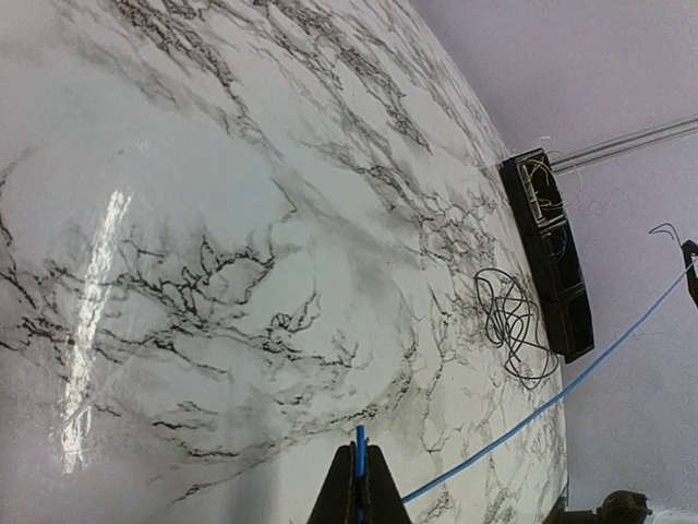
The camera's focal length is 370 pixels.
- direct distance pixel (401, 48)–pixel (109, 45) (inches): 12.2
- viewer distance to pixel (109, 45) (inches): 3.6
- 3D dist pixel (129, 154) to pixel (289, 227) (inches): 2.7
